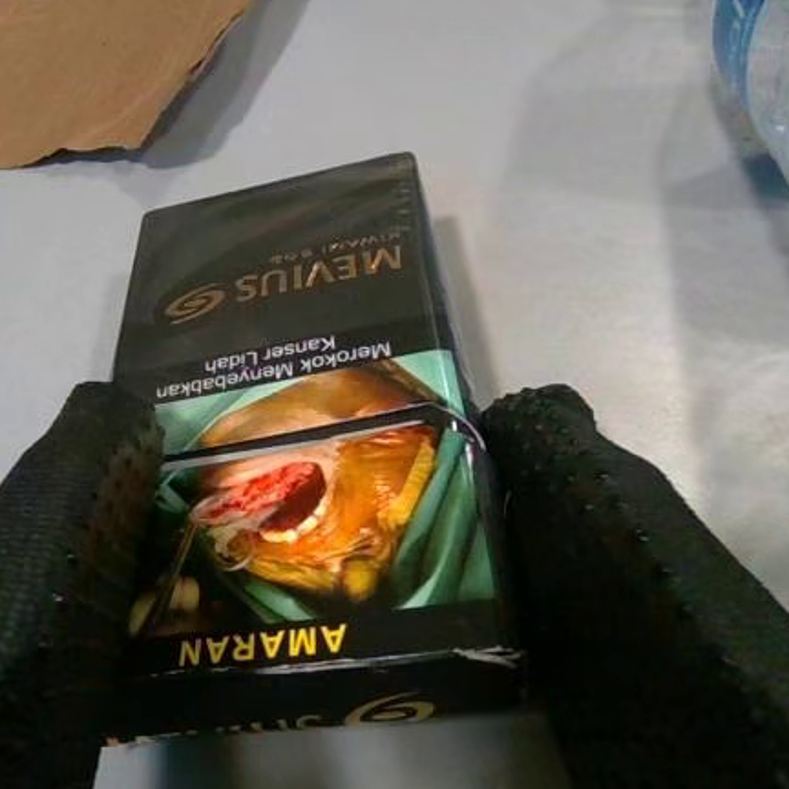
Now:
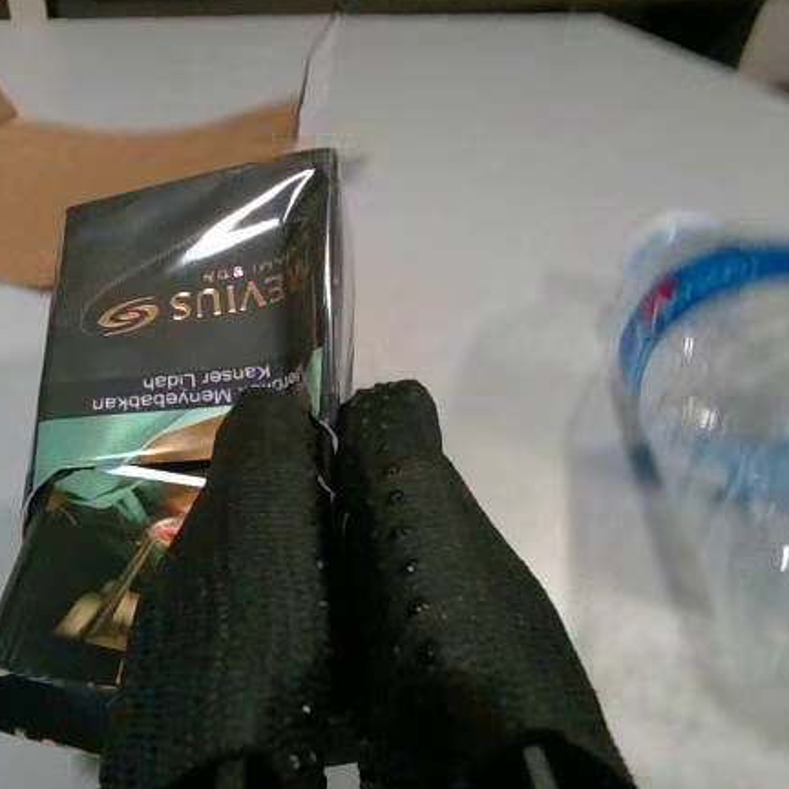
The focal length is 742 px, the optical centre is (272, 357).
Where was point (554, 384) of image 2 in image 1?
[634, 112]
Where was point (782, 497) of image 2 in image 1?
out of view
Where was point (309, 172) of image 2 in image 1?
moved
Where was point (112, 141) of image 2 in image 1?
out of view
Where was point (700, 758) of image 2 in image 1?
out of view
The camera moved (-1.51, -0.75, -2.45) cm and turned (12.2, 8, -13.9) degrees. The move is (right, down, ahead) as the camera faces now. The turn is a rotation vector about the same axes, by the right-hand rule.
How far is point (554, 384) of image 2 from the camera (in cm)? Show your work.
Same point in image 1: (634, 112)
Lens distortion: small
Corrected for the turn = (634, 112) rotated by (-12.2, -8, 13.9) degrees = (529, 358)
Parallax in y = 358 − 384 = -26 px
Pixels from centre = 358 − 357 = 1 px
Depth = (focal length × move down − pixels from centre × move ahead) ÷ parallax = (742 × (-0.75) − 1 × (-2.45)) ÷ (-26) = (-556.5 − (-2.45)) ÷ (-26) = -554.05 ÷ (-26) = 21.3 cm
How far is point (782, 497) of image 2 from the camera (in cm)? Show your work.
Same point in image 1: out of view, so can't triangulate
Depth ≈ 13.8 cm
